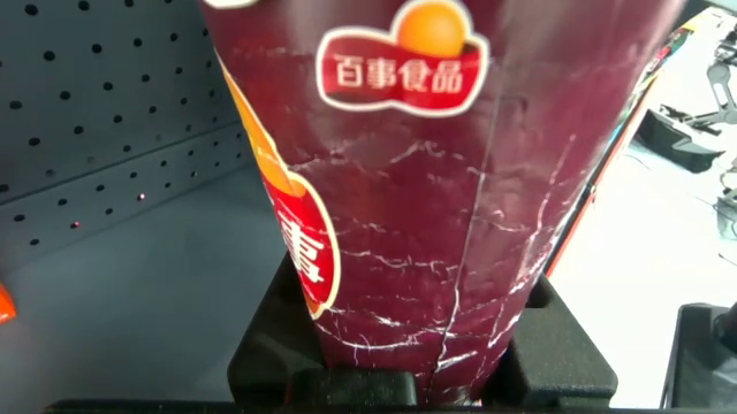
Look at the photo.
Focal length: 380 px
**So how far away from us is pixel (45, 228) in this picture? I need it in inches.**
I'd estimate 10.6 in.

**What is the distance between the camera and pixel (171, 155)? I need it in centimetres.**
About 31.6 cm from the camera.

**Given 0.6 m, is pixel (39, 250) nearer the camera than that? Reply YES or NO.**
YES

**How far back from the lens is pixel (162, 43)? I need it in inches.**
About 10.3 in.

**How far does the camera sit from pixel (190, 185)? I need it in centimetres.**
Approximately 35.2 cm.

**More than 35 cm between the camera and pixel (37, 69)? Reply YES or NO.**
NO

